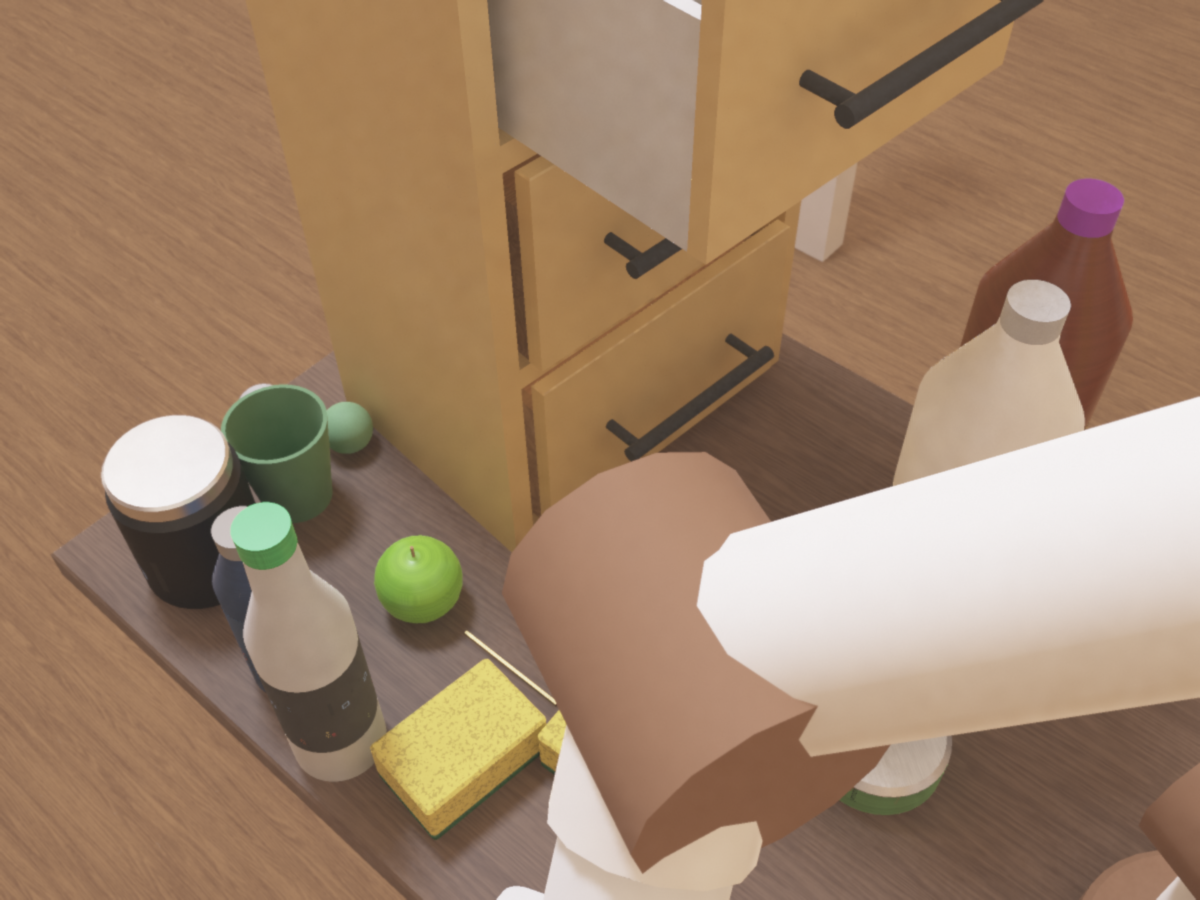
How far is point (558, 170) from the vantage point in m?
0.65

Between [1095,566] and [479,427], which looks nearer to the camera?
[1095,566]

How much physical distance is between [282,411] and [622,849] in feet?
1.81

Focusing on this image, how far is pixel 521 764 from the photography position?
0.77m

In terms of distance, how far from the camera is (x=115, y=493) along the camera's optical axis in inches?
30.56

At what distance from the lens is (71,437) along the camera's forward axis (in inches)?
79.55

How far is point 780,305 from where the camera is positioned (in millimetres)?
951

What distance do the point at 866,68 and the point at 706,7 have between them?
0.407 feet

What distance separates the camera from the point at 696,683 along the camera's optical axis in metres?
0.39

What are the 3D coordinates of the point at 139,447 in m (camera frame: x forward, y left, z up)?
(0.801, 0.302, 0.002)

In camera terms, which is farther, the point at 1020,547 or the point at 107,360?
the point at 107,360

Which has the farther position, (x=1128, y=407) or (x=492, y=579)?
(x=1128, y=407)

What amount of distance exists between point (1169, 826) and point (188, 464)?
0.60 meters

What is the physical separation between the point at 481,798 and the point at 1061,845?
1.164ft

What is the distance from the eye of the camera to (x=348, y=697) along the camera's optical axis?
0.71 meters

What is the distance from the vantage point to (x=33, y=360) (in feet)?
7.01

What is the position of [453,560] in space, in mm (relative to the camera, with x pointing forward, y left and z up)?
(829, 99, -75)
